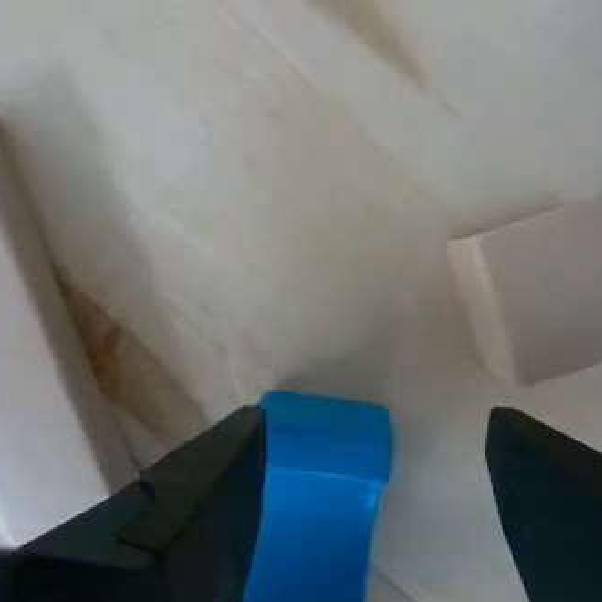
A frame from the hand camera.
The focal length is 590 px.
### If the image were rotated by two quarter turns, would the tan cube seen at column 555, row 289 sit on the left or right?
left

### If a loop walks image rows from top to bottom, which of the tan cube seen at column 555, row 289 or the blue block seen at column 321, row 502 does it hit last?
the blue block

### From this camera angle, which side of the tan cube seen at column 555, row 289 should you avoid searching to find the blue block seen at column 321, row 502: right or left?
right

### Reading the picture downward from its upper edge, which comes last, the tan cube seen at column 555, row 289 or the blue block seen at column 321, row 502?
the blue block

